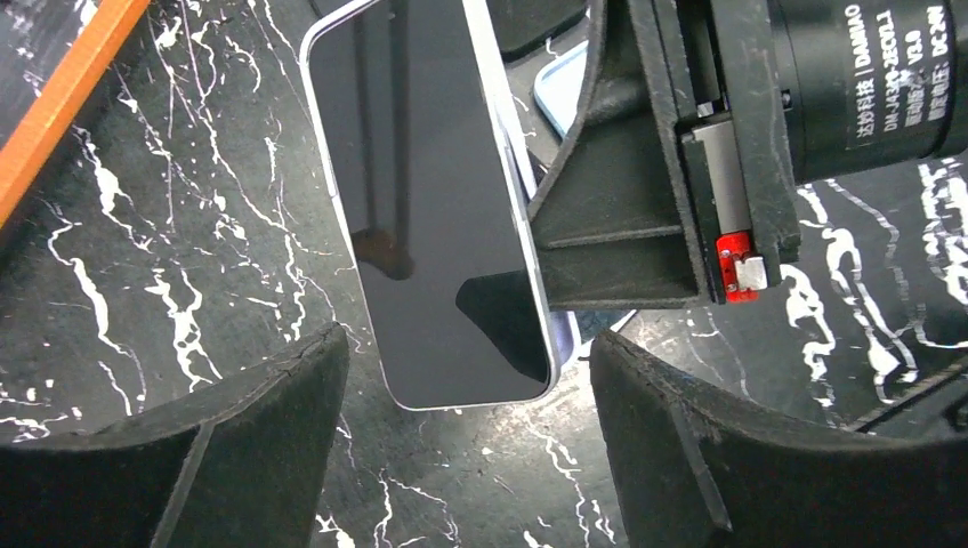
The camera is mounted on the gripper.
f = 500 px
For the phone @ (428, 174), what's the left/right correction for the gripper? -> Maybe 0.014 meters to the left.
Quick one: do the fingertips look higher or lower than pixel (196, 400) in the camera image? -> The fingertips are higher in the camera image.
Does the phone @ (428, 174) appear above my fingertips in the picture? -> Yes.
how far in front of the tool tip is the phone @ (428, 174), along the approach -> 0.057 meters ahead.
